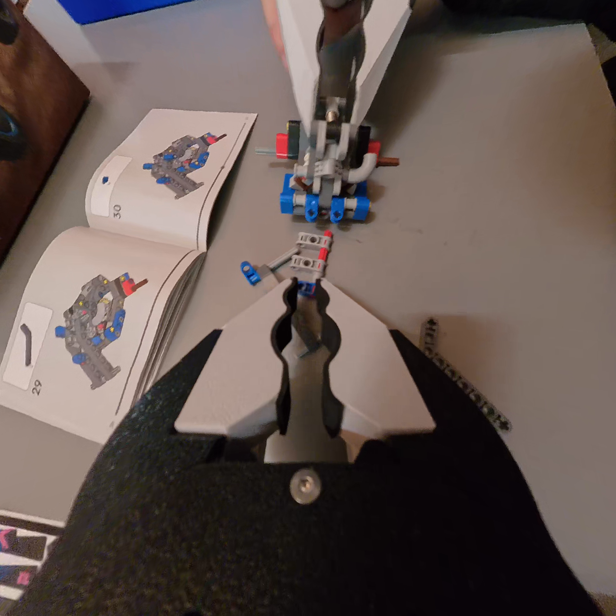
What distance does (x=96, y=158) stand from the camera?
0.229m

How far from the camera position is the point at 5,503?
6.04 inches

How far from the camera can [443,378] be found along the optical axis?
0.077 metres

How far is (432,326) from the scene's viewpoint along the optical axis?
147mm

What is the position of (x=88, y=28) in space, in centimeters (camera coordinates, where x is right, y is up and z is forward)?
(-24.7, 31.4, 29.0)

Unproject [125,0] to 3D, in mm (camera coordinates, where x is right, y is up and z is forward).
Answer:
(-194, 328, 275)

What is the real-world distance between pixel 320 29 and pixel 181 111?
161mm

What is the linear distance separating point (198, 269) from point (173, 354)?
0.197ft

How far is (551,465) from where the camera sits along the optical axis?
12.8 cm

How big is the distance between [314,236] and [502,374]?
136 millimetres

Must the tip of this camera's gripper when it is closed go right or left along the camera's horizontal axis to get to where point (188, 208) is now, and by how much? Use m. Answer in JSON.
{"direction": "left", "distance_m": 0.085}

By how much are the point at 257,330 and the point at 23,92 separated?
11.43 inches

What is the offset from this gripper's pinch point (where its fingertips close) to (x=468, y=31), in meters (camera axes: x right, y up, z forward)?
(0.135, 0.218, 0.065)

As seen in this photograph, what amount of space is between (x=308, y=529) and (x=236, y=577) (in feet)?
0.041

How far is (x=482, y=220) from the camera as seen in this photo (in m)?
0.169

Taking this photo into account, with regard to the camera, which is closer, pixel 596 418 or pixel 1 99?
pixel 596 418

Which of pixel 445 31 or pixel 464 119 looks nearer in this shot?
pixel 464 119

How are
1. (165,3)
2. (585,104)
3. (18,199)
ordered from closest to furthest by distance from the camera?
(585,104), (18,199), (165,3)

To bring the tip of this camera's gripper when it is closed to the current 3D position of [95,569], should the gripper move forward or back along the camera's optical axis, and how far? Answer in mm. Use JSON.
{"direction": "back", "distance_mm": 112}

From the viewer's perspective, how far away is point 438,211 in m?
0.175

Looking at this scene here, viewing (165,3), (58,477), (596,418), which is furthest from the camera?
(165,3)

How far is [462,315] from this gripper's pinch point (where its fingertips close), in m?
0.094

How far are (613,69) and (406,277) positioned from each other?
0.227 metres

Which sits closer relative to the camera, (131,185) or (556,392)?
(556,392)

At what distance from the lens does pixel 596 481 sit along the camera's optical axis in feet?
0.406

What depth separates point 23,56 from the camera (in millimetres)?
199

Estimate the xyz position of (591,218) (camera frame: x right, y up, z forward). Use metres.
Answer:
(0.176, 0.056, 0.160)
